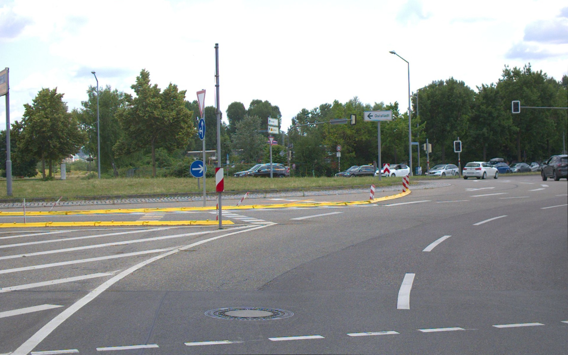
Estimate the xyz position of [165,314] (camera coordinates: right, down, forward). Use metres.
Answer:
(-1.11, 1.33, 9.65)

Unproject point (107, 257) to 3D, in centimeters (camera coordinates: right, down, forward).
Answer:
(-256, 123, 1490)

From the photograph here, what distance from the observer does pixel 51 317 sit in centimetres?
944

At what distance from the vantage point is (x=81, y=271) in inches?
522

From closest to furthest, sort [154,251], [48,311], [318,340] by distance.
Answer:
[318,340] → [48,311] → [154,251]

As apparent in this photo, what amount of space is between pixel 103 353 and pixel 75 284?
4.41 meters

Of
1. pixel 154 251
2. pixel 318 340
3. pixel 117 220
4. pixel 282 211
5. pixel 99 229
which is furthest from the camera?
pixel 282 211

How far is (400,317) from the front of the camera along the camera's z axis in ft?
31.7

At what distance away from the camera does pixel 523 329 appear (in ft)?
29.7

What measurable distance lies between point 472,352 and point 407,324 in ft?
4.91

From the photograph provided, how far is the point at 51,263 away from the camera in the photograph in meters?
14.2

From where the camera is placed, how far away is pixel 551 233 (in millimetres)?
19359

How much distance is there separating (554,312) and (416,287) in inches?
80.8

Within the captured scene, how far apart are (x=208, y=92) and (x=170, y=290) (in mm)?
16710

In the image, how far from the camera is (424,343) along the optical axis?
838 cm

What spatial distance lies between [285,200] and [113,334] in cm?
2274

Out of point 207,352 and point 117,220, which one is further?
point 117,220

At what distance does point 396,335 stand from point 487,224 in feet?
44.9

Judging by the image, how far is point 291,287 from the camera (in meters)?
11.8

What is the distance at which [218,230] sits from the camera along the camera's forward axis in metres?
20.4

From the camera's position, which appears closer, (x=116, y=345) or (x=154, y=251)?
(x=116, y=345)

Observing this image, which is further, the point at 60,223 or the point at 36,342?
the point at 60,223

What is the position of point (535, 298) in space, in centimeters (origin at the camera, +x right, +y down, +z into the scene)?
(277, 136, 1108)
